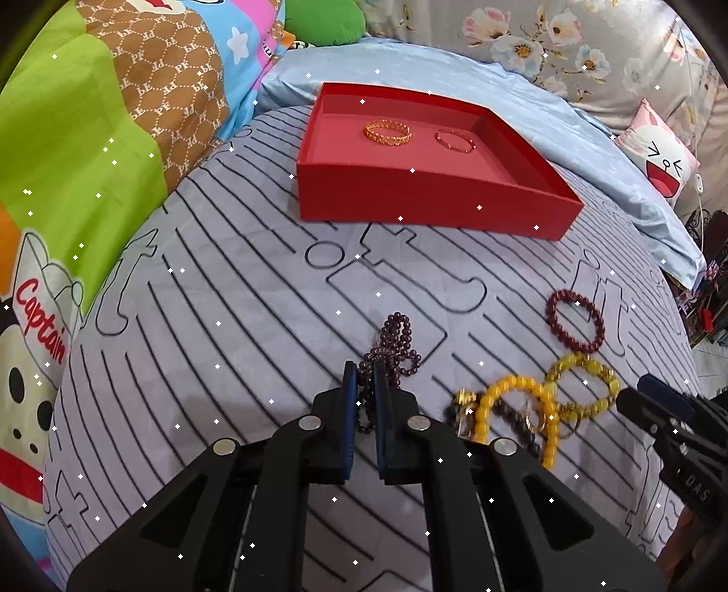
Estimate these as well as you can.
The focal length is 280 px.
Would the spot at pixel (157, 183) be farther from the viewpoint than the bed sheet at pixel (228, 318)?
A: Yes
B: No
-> A
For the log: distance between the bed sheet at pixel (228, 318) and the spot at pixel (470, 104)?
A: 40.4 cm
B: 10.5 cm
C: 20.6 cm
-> A
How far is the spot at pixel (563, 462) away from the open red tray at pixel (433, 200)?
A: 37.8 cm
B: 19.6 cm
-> B
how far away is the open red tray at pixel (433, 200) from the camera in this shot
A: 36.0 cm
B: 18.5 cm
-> B
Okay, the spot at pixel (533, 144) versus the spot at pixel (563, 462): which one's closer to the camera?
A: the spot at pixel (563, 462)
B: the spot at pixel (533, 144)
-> A
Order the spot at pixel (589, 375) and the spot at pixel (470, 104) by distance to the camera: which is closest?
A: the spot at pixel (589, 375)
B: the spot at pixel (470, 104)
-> A
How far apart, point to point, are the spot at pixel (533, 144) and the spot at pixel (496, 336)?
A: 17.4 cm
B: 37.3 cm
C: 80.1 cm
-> B
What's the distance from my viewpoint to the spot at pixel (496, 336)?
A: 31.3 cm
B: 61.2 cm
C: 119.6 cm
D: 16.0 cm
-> D
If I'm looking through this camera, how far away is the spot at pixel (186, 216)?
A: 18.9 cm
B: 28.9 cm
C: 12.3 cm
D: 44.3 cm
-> A
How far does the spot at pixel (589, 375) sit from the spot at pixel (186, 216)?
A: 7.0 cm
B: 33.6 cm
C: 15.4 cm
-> B
